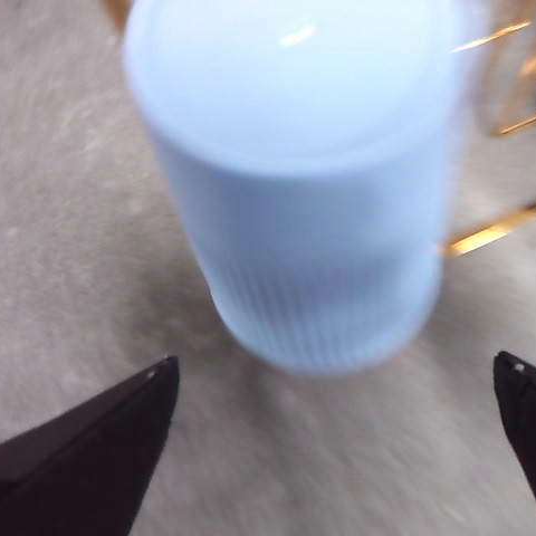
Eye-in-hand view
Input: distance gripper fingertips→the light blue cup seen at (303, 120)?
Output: The separation between the fingertips and the light blue cup seen at (303, 120) measures 7.1 centimeters.
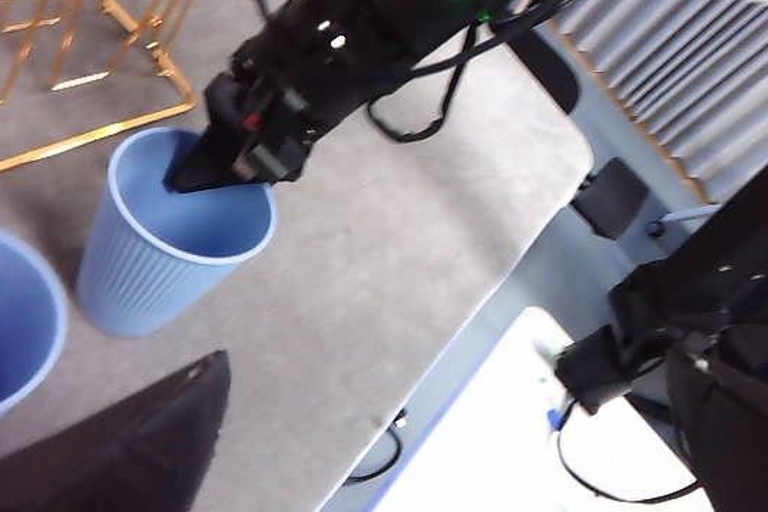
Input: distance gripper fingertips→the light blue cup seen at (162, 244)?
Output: The separation between the fingertips and the light blue cup seen at (162, 244) measures 21.8 centimeters.
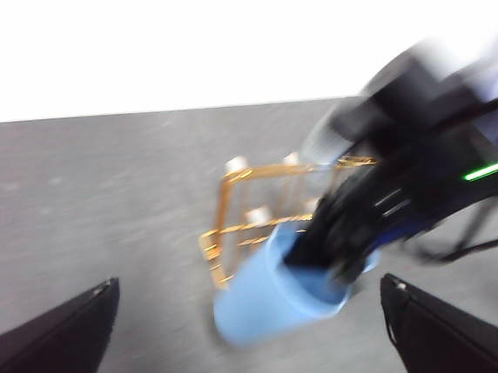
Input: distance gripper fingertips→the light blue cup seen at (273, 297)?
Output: The separation between the fingertips and the light blue cup seen at (273, 297) measures 21.5 centimeters.
